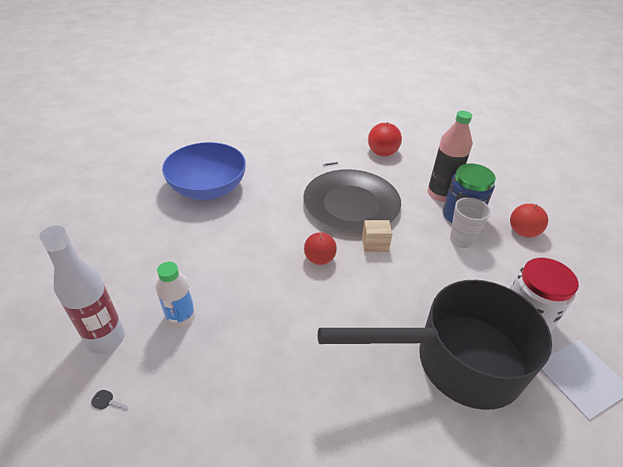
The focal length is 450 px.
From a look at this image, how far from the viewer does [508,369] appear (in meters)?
0.70

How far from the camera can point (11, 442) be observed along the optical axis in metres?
0.60

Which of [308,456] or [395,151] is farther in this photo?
[395,151]

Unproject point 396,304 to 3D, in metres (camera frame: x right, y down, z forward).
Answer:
(0.150, 0.125, 0.787)

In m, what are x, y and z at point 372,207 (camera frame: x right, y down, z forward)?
(0.132, -0.056, 0.970)

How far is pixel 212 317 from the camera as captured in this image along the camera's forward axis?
2.477ft

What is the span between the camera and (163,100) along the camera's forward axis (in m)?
1.29

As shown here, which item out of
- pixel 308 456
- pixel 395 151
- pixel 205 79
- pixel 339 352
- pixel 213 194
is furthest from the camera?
pixel 205 79

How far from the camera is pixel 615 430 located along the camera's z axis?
63.8cm

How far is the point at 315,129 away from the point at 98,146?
1.799 ft

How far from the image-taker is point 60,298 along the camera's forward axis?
610 mm

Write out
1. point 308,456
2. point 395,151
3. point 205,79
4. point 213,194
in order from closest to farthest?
point 308,456 < point 213,194 < point 395,151 < point 205,79

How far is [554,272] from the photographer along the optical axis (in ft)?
2.29

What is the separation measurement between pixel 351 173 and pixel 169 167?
408 millimetres

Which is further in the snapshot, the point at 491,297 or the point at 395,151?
the point at 395,151

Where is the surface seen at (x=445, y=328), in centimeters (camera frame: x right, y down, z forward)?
(22.3, 15.9, 74.9)

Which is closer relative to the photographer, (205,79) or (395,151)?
(395,151)

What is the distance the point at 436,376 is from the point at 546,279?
0.23 metres

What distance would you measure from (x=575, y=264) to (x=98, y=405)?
2.851 feet

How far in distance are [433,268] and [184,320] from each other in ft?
1.51

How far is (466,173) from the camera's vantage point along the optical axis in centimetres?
88.5

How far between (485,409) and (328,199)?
0.52 meters

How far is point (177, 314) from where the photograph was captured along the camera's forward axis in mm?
714
